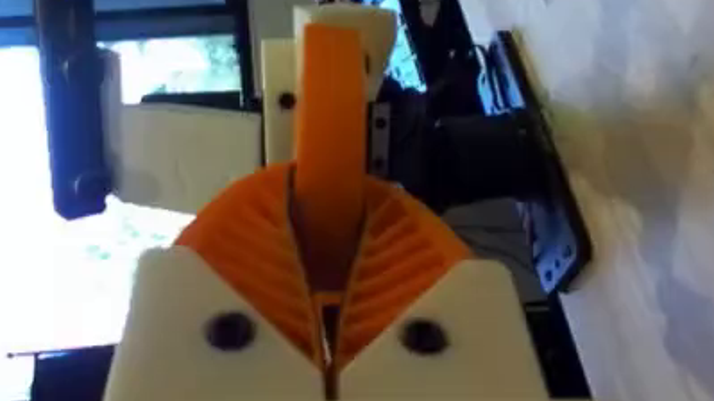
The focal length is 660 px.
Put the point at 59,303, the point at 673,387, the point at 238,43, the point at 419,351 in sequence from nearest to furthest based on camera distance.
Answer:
the point at 419,351
the point at 673,387
the point at 59,303
the point at 238,43

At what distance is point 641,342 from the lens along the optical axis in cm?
37.7

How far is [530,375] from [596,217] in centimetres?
32.2

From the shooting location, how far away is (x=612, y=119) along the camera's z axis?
379 millimetres

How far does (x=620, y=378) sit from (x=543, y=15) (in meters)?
0.241

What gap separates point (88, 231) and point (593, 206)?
256.9cm

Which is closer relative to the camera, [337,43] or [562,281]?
[337,43]

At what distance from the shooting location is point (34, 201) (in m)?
2.662

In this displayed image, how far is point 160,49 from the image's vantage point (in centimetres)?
313.6

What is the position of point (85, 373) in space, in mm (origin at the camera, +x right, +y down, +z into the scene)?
(-784, 497, 1878)

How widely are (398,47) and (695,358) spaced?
1.912 ft

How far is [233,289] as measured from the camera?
4.83 inches

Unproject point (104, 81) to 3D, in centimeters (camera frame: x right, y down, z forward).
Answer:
(-13.4, -6.3, 33.8)

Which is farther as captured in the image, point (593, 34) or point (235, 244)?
point (593, 34)

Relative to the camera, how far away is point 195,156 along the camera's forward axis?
33.3 cm

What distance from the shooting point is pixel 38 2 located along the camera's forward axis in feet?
1.050

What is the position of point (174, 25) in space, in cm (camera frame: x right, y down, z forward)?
(-90.1, -86.2, 313.7)

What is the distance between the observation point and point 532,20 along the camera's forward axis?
473 millimetres

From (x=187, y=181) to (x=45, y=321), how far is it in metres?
2.418

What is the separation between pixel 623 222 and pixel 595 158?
46 millimetres

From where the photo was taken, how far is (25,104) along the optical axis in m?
2.877

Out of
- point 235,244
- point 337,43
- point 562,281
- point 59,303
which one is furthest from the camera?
point 59,303

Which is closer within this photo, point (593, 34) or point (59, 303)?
point (593, 34)
